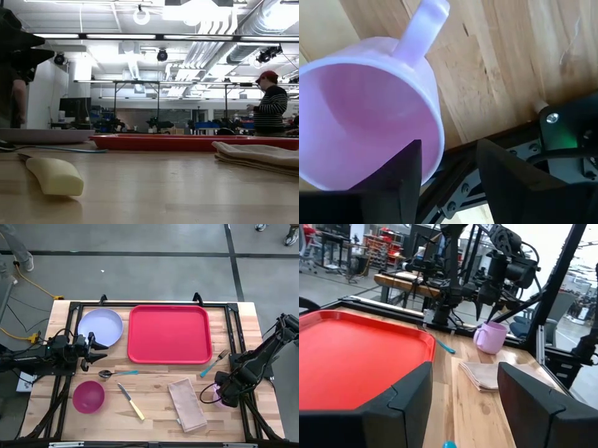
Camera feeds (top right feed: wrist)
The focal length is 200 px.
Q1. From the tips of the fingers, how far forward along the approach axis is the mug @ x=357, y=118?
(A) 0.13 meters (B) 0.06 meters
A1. B

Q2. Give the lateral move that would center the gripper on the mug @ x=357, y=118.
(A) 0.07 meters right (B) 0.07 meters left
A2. B

